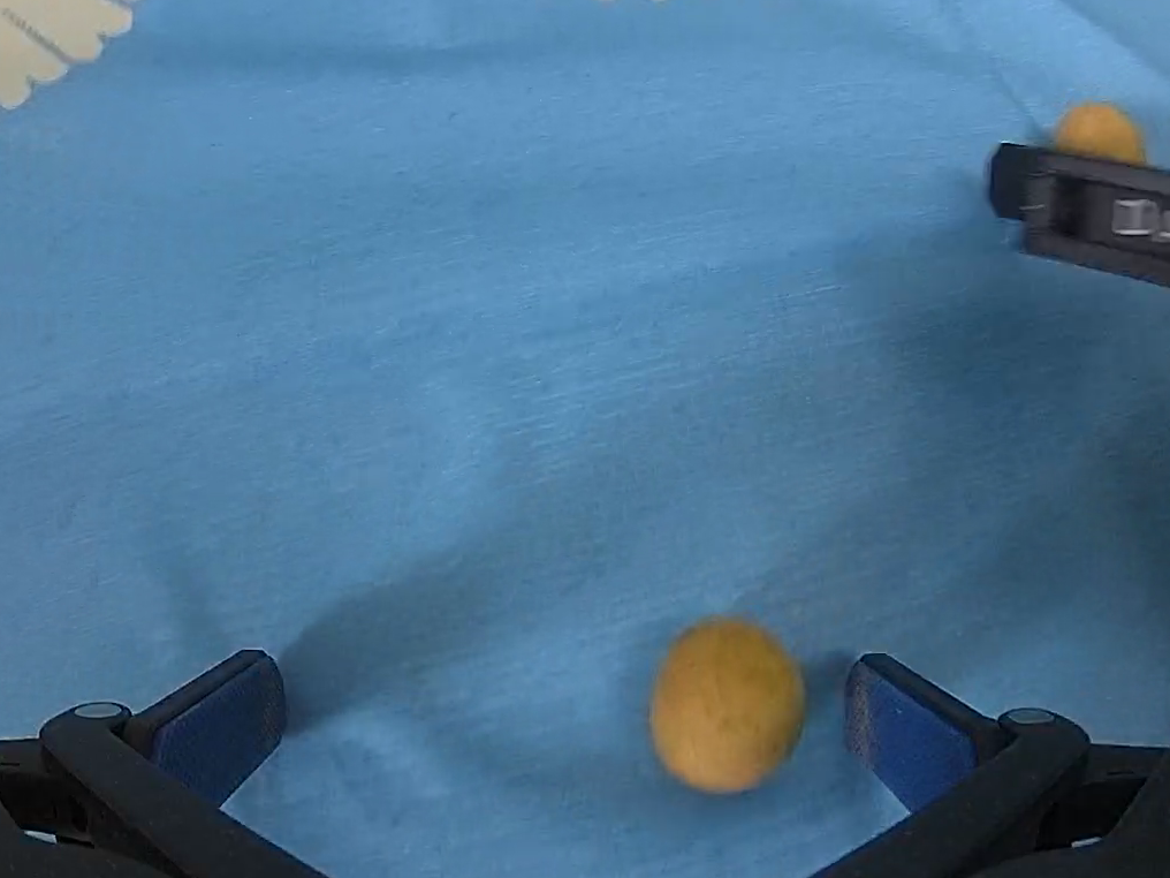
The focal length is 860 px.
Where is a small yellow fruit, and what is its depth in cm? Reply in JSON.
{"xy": [726, 694], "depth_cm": 12.5}
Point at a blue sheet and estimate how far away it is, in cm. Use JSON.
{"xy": [509, 284], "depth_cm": 17.7}
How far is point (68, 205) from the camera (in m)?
0.188
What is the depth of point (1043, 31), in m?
0.215
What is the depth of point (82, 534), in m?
0.153
